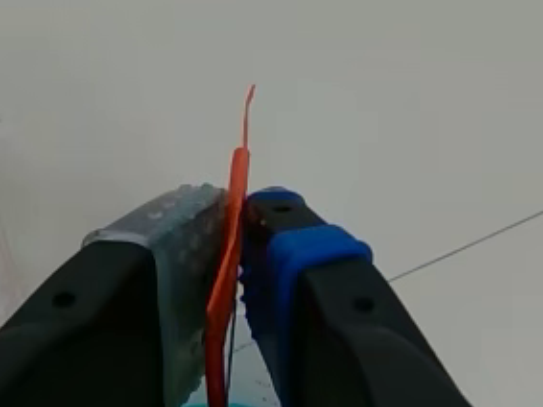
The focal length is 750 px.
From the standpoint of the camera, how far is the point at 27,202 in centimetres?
30.6

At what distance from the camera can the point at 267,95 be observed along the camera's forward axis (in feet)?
1.118

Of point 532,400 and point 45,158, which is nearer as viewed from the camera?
point 532,400

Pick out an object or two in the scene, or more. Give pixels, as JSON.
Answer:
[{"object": "orange handle", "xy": [240, 156]}]

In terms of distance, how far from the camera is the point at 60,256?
294 mm

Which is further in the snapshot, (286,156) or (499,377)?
(286,156)

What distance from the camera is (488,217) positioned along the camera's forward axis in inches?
12.31

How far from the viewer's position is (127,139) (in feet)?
1.065

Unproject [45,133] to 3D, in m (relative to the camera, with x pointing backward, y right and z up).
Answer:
(-0.324, -0.096, 0.030)

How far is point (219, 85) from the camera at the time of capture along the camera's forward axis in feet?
1.124

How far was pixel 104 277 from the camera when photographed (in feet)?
0.310

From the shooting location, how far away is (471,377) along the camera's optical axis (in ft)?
0.906

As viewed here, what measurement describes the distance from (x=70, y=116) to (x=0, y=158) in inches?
1.34

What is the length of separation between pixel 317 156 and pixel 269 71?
0.051m

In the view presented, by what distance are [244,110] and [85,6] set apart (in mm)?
96

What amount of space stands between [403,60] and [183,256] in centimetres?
26.7

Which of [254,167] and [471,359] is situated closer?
[471,359]

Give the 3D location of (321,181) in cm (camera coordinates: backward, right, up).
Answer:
(-31.8, 2.1, 0.9)
